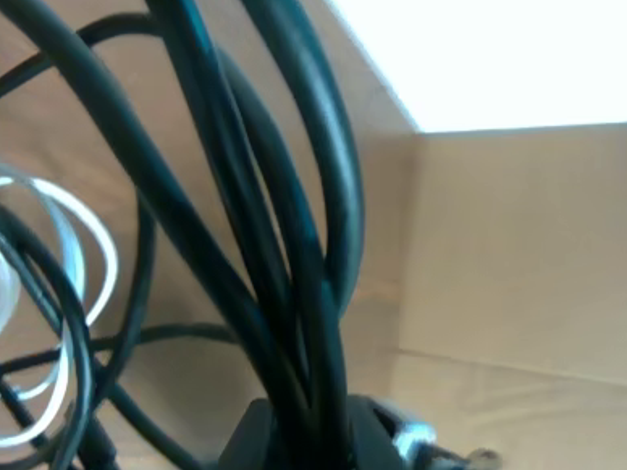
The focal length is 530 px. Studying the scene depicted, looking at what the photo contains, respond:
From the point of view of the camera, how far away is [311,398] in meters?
0.084

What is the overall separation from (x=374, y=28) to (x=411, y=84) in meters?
0.156

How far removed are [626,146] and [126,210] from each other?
2.647 ft

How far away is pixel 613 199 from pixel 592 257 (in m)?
0.100

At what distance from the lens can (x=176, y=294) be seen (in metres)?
0.429

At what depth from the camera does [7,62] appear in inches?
11.43

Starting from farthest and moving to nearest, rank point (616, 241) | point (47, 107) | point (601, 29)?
1. point (616, 241)
2. point (601, 29)
3. point (47, 107)

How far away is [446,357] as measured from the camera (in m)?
0.910

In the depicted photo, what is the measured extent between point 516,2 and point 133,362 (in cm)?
59.4

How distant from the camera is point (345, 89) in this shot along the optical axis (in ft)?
2.307

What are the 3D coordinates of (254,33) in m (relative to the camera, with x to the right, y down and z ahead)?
(-0.058, -0.196, 0.506)

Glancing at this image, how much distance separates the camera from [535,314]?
33.93 inches

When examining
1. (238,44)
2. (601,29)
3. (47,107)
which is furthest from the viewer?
(601,29)

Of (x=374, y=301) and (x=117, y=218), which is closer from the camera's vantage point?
(x=117, y=218)

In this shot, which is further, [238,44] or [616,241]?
[616,241]

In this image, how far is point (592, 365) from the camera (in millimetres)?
809

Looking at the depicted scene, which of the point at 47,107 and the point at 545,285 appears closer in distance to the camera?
the point at 47,107

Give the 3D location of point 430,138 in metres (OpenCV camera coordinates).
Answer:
(0.223, -0.186, 1.011)

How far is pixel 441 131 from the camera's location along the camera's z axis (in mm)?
1003

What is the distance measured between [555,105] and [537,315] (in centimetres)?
34.3

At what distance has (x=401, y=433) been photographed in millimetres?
275

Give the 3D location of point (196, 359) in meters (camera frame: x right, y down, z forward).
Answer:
(-0.103, 0.108, 0.455)

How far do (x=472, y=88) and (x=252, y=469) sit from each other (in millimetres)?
863
